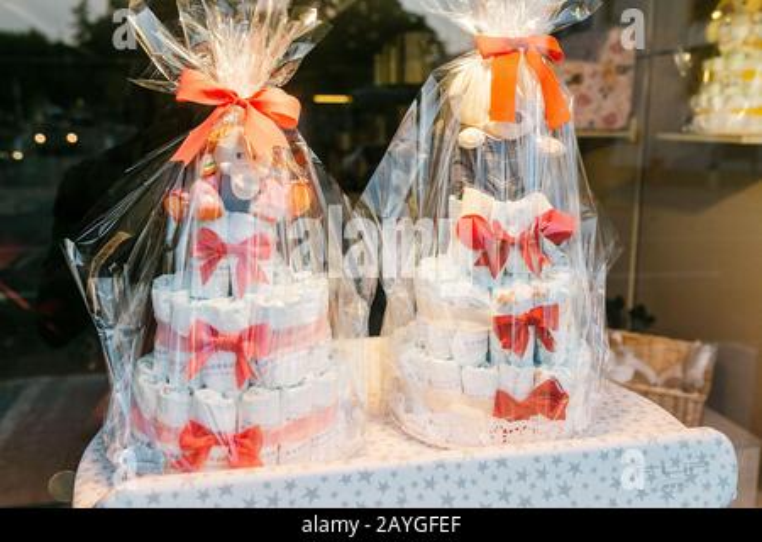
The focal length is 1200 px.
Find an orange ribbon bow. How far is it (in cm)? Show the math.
Pixel: (254, 107)
Endpoints: (176, 99), (298, 121)
Size in pixels = sqrt((298 - 176)^2 + (121 - 99)^2) = 124 px
Actual size: about 13.4 cm
Depth = focal length * actual size / size in pixels = 1200 * 13.4 / 124 = 129.7 cm
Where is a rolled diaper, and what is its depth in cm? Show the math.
Pixel: (327, 419)
Endpoints: (327, 459), (329, 371)
Size in pixels = sqrt((329 - 327)^2 + (459 - 371)^2) = 88 px
Actual size: about 9.6 cm
Depth = focal length * actual size / size in pixels = 1200 * 9.6 / 88 = 130.9 cm
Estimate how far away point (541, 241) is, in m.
1.34
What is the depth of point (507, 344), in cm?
132.7
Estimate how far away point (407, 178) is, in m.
1.45
